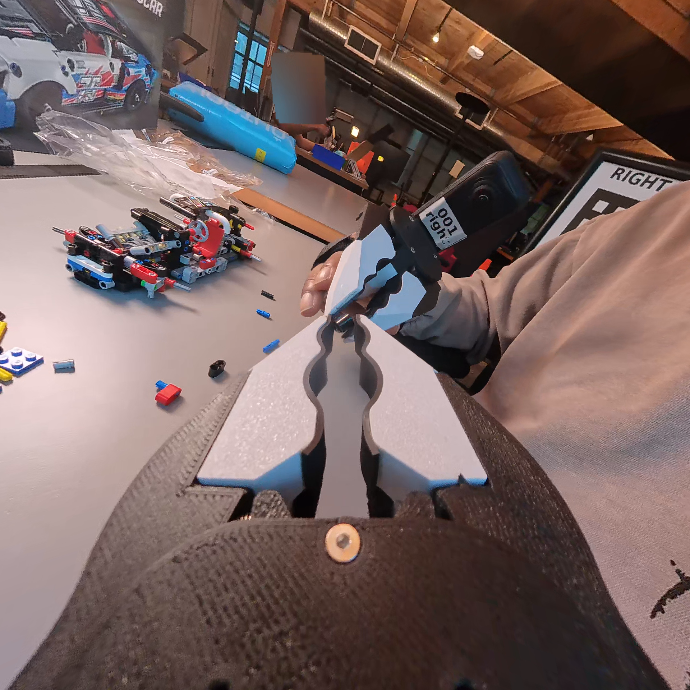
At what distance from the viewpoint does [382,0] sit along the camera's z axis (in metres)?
4.638

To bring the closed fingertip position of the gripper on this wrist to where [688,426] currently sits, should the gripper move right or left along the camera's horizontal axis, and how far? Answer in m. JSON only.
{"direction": "right", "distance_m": 0.200}

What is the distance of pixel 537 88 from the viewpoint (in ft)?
13.808

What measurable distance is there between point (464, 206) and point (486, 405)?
0.204 m

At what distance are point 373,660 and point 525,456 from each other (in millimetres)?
53

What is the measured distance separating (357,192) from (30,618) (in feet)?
9.572

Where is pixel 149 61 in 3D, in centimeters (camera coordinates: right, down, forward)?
(-33.1, -47.9, 49.0)

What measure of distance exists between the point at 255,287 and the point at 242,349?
133mm

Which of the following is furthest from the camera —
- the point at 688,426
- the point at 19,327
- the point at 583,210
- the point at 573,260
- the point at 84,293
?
the point at 583,210

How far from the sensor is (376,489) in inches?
8.13

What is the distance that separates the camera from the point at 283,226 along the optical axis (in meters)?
0.644

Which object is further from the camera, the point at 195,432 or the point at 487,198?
the point at 487,198

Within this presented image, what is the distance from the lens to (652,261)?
0.754 feet

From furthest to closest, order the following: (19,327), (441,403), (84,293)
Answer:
(84,293), (19,327), (441,403)

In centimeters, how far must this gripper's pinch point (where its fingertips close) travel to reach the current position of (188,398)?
13.6

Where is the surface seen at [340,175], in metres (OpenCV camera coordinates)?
(-0.038, -1.432, 2.446)

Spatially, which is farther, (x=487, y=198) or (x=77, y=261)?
(x=77, y=261)

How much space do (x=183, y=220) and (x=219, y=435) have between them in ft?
1.459

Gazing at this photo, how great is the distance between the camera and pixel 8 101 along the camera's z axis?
0.364 meters

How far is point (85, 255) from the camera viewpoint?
0.251 m

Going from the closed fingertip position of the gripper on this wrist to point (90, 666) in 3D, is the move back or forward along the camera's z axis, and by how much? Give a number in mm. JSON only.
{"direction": "back", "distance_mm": 115}

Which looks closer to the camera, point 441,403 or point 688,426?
point 441,403

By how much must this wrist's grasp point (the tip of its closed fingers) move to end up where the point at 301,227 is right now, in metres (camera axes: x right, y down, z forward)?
(-0.100, -0.254, 0.507)

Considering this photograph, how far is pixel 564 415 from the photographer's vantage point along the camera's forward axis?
0.223m

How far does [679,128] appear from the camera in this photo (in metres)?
3.197

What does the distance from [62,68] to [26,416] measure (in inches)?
20.54

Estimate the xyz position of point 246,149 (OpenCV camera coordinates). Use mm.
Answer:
(-329, -652, 965)
